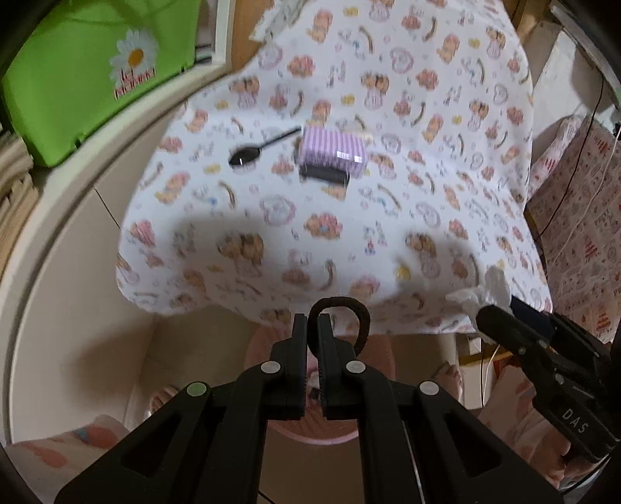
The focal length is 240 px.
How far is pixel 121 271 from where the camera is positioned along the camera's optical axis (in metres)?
0.213

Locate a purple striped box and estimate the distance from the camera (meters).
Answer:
[334, 149], 0.226 meters

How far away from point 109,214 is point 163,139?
0.476ft

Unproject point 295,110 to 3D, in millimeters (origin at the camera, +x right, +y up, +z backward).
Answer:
(-17, 197, -273)

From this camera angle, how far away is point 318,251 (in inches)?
7.59

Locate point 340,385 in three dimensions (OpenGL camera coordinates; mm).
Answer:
(11, -42, -71)

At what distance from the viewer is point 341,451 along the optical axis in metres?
0.434

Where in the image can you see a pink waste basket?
(382, 355)

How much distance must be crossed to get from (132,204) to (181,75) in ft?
1.211

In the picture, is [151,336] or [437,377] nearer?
[151,336]

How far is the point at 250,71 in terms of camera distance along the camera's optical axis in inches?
8.21

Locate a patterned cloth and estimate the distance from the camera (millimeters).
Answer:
[349, 217], 219 millimeters

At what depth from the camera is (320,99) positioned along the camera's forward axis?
261 millimetres

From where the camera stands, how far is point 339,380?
7.3cm

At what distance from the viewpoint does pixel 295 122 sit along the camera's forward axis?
286 millimetres

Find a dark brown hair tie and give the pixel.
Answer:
[351, 312]

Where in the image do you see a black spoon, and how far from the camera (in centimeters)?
(257,149), 24.6 centimeters

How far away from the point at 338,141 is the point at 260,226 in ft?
0.417

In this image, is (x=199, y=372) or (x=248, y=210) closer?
(x=248, y=210)

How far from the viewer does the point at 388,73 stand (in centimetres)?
22.7

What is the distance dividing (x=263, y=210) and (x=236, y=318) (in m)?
0.423

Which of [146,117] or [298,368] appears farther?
[146,117]
